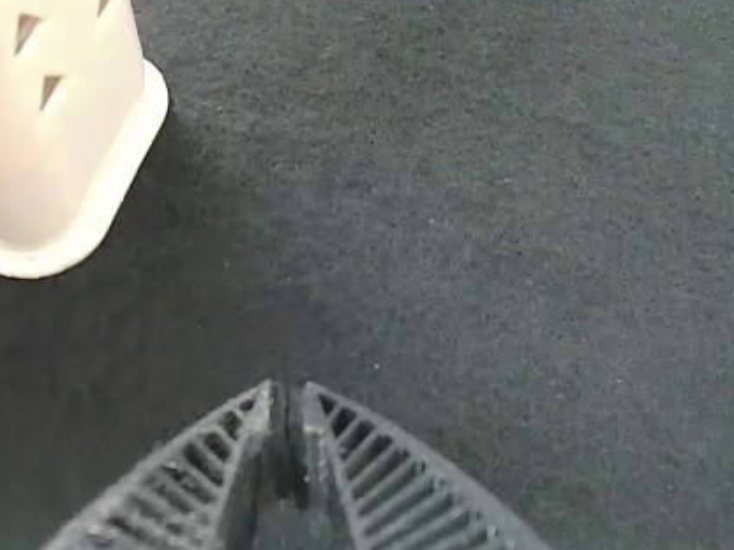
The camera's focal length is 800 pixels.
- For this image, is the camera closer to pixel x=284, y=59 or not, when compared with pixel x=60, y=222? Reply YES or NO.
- NO
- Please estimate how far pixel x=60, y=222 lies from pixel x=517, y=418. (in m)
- 0.109 m
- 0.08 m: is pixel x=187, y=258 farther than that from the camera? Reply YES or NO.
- YES
